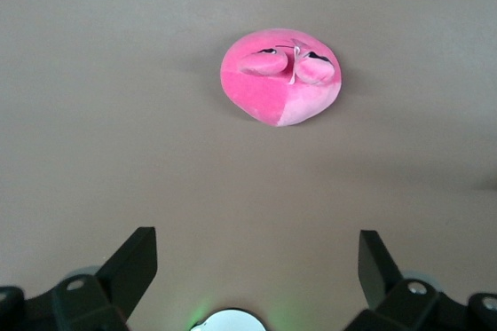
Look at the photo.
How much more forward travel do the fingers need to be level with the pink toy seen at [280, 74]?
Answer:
Estimated 303 mm.
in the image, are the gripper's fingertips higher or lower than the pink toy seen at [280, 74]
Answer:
In the image, the gripper's fingertips appear lower than the pink toy seen at [280, 74].
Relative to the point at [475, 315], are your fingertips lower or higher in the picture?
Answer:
In the picture, the fingertips appear higher than the point at [475, 315].
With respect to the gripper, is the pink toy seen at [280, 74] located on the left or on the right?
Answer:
Should be right.
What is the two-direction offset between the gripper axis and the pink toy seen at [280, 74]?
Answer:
Move 11 mm right and 99 mm up.
